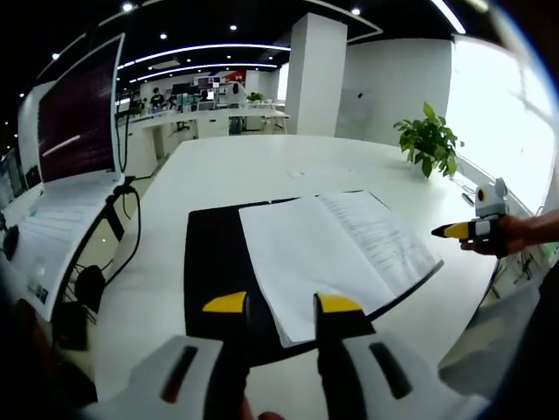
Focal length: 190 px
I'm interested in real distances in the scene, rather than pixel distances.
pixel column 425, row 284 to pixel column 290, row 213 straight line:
316 millimetres
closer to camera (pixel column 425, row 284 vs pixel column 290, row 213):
pixel column 425, row 284
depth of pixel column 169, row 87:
4507 millimetres
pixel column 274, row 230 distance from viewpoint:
345 millimetres
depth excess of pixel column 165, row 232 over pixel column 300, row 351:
144 millimetres
